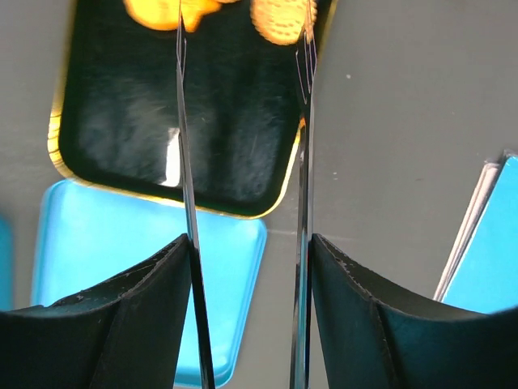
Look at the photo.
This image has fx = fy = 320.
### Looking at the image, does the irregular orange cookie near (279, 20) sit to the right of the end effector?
Yep

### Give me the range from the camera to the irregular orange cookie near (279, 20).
Estimated at 24.0 centimetres.

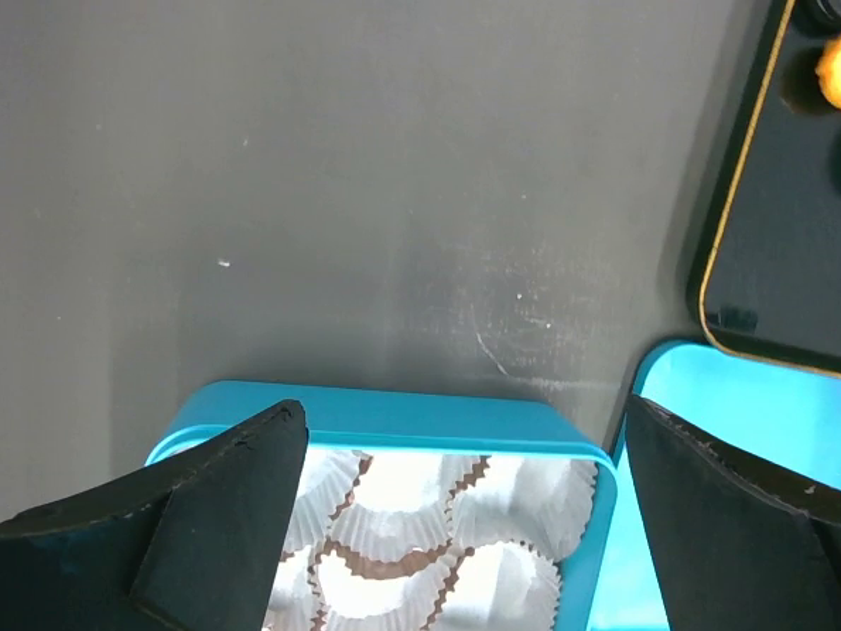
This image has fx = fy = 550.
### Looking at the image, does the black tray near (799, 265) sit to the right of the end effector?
Yep

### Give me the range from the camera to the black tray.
Estimated at 29.1 centimetres.

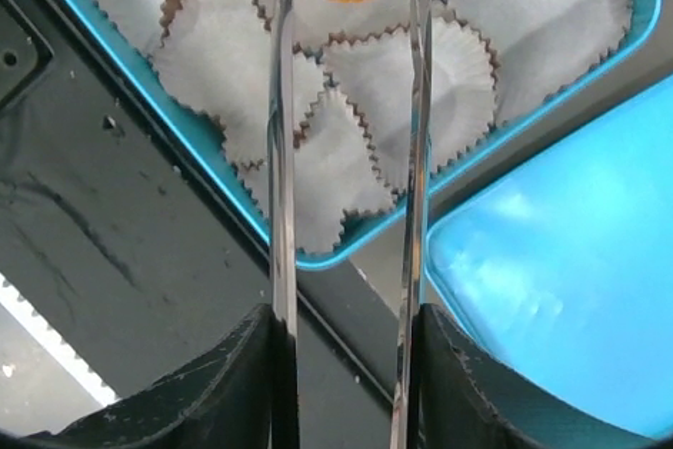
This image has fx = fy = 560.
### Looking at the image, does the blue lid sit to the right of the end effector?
Yep

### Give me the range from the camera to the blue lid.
Estimated at 29.4 centimetres.

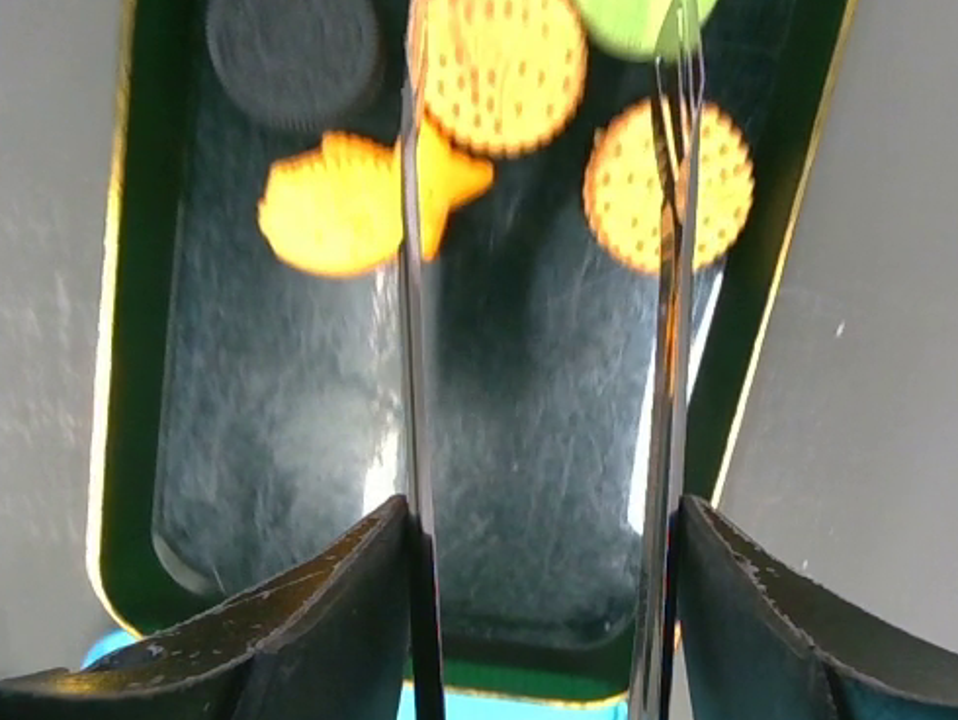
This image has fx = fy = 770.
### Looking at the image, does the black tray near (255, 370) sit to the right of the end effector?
Nope

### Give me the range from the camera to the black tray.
Estimated at 23.2 centimetres.

